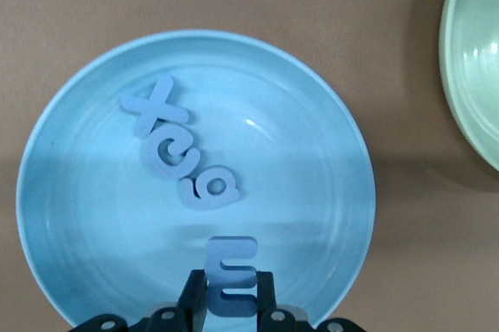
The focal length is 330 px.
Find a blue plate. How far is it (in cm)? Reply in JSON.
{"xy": [318, 179], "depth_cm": 20.7}
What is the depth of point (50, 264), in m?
0.185
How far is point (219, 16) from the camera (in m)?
0.192
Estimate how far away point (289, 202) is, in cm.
21.1
